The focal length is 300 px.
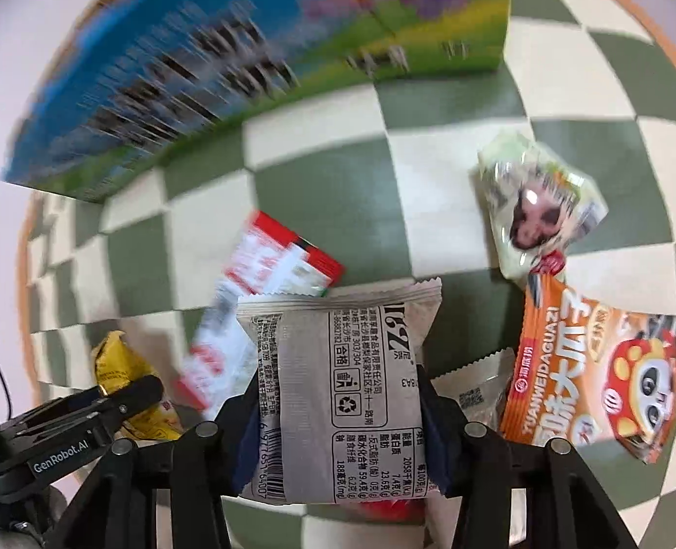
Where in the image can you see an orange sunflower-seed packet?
[597, 383]

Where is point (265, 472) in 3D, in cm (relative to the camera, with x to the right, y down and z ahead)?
(-2.3, 6.3, 7.9)

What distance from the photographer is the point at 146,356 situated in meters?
0.21

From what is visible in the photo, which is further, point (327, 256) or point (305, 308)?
point (327, 256)

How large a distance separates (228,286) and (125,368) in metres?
0.10

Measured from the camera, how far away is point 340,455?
3.19 inches

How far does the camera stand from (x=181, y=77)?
119 millimetres

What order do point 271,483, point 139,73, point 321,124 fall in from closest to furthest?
point 271,483 < point 139,73 < point 321,124

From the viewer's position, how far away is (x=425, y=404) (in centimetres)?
8.8

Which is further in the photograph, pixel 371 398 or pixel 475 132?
pixel 475 132

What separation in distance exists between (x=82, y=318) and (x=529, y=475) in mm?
385

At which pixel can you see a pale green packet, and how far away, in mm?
(538, 207), 120 mm

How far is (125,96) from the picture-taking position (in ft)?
0.38

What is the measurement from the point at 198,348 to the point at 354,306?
0.14 m

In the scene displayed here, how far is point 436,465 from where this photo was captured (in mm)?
70

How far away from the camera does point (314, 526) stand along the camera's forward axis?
164 mm

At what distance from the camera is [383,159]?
153 millimetres

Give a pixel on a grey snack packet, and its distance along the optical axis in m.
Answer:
(342, 397), 0.091 m

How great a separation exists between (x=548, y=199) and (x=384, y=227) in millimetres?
86

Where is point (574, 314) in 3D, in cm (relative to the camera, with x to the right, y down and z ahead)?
(11.3, 1.7, 11.1)

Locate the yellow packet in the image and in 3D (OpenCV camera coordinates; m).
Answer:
(122, 368), at (-0.154, 0.064, 0.167)
